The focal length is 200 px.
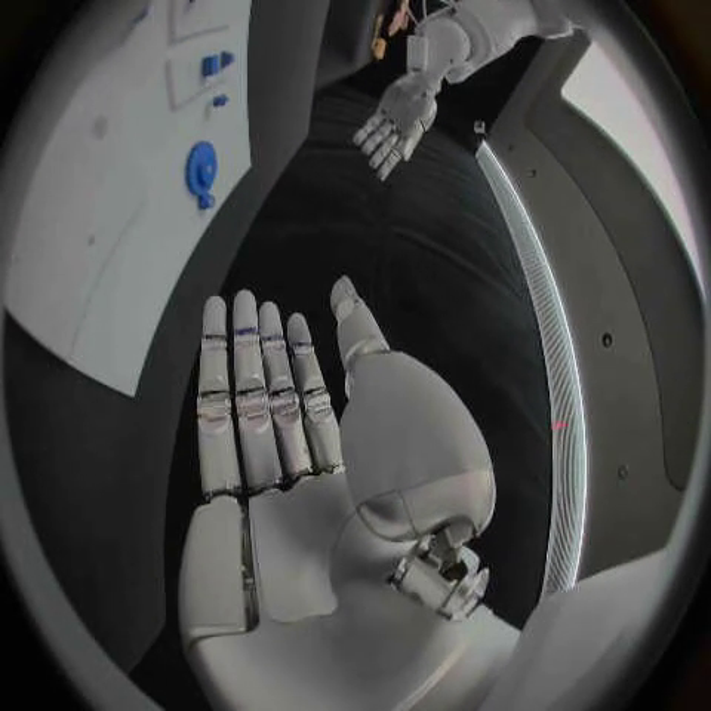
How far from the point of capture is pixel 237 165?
274 mm

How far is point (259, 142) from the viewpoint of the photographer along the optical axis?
316 millimetres

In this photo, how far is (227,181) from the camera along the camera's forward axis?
26.5 cm

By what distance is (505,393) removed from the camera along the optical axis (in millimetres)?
714

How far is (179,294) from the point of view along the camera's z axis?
238mm

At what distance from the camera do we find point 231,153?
241 mm

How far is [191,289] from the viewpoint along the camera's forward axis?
267 mm

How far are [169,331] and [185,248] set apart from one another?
0.104 meters

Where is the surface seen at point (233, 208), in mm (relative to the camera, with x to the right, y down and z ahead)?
(-234, -238, 321)

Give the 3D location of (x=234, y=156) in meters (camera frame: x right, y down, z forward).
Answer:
(-0.204, -0.284, 0.253)

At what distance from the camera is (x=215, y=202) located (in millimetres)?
254

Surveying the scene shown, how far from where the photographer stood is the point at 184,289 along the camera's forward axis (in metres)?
0.246

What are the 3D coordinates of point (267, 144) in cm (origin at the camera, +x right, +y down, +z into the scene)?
(-19.4, -40.1, 34.9)
